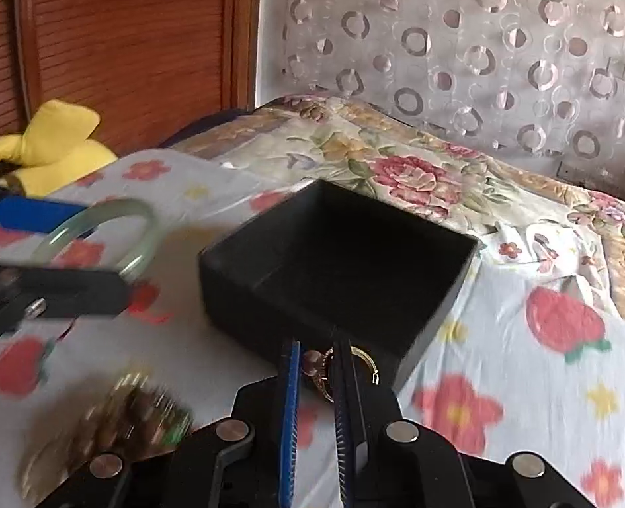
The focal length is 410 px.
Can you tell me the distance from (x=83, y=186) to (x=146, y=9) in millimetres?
753

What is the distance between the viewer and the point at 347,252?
306 mm

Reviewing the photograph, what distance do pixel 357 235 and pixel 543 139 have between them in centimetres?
187.5

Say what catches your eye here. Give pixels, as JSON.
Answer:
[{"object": "black box", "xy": [251, 282]}, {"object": "bangle", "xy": [86, 221]}]

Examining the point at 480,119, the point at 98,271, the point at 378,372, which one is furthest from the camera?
the point at 480,119

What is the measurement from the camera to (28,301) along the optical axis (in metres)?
0.104

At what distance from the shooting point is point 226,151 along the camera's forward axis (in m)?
1.001

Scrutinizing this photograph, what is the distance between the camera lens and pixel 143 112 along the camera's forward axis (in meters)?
1.013

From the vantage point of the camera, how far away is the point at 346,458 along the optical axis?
7.6 centimetres

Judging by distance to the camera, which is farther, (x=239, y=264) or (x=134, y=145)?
(x=134, y=145)

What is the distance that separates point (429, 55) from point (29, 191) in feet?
5.979

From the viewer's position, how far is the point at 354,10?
5.948ft

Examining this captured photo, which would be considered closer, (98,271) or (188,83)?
(98,271)

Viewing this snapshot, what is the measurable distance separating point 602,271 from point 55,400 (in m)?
1.023

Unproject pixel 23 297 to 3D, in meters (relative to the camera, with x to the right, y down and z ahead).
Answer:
(-0.088, 0.013, 0.101)

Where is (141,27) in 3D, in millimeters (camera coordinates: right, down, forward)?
(-446, -588, 876)

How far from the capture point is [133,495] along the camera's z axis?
0.065 meters

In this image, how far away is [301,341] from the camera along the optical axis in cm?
20.0
